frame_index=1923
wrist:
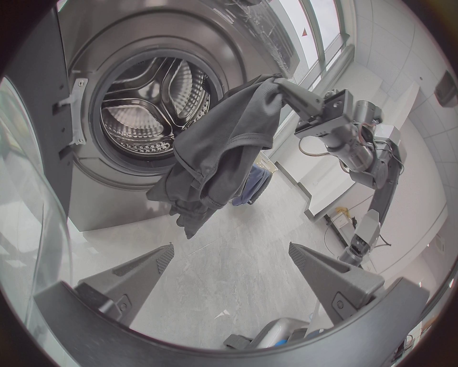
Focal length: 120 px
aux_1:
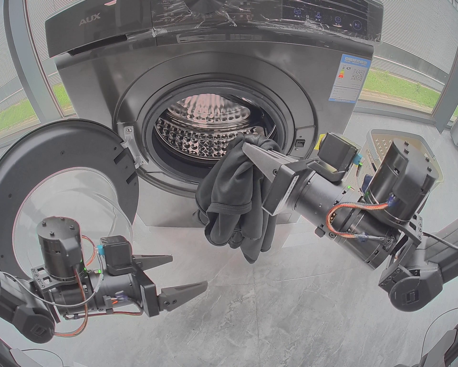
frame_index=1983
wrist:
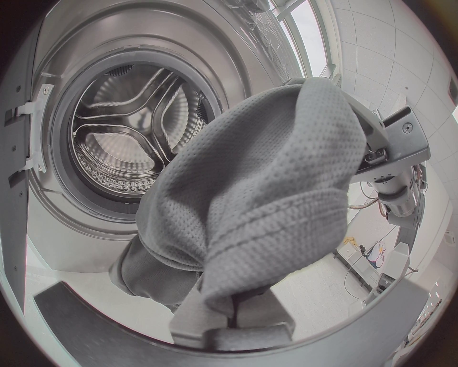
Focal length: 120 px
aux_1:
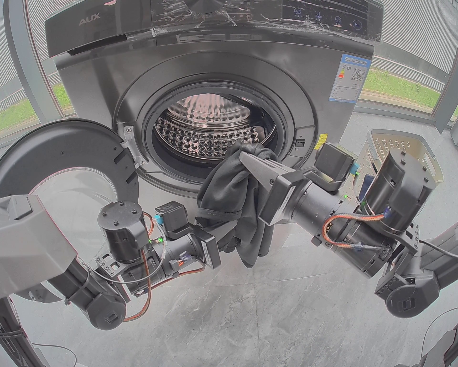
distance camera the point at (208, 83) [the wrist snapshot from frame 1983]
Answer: The camera is 0.170 meters from the point at (208, 83).
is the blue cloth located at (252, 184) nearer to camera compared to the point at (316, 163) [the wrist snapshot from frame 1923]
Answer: yes
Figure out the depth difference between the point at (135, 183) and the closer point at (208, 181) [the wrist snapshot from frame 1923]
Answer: The point at (135, 183) is 0.167 meters farther back.
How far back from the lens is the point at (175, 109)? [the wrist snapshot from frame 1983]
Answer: The camera is 0.416 meters from the point at (175, 109).
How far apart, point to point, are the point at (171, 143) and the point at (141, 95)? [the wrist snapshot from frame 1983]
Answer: Approximately 0.223 meters.
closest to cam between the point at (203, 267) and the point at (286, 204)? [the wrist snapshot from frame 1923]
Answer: The point at (203, 267), by the look of it.
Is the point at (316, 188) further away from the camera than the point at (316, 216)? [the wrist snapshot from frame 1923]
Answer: yes
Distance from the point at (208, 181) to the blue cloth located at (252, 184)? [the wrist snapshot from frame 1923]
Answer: It comes to 0.615 meters.
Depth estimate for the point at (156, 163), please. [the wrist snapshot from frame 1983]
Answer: 0.494 meters.
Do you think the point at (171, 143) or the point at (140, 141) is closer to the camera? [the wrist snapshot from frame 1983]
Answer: It looks like the point at (140, 141) is nearer.
